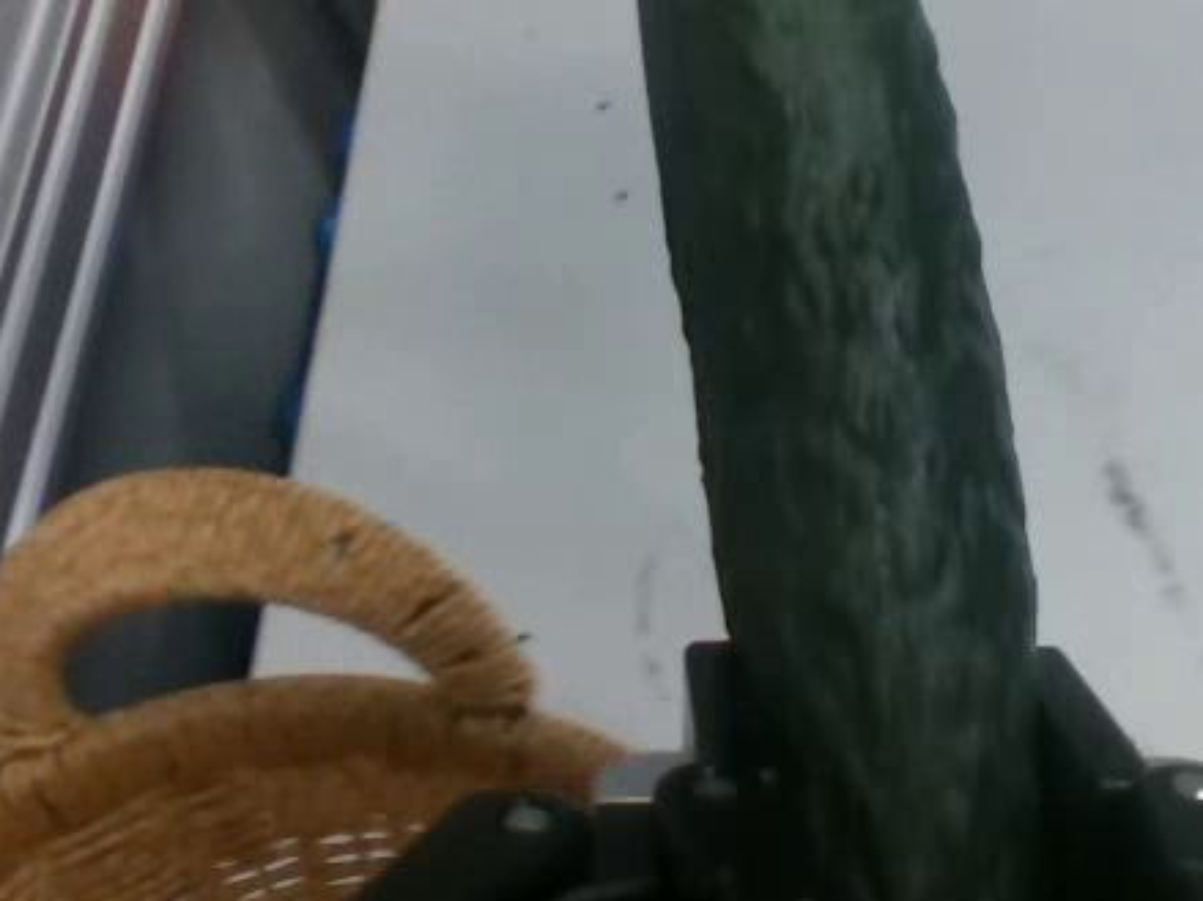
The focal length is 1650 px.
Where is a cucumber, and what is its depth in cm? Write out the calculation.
Location: (820, 231)
Edges: (697, 408), (1001, 363)
Apparent span = √((1001 − 697)² + (408 − 363)²) = 307 px
Actual span ≈ 2.9 cm
Depth = focal length × actual span / apparent span = 1650 × 2.9 / 307 = 15.6 cm
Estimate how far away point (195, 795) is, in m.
0.295
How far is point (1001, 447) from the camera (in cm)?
15.4
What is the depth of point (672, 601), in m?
0.380
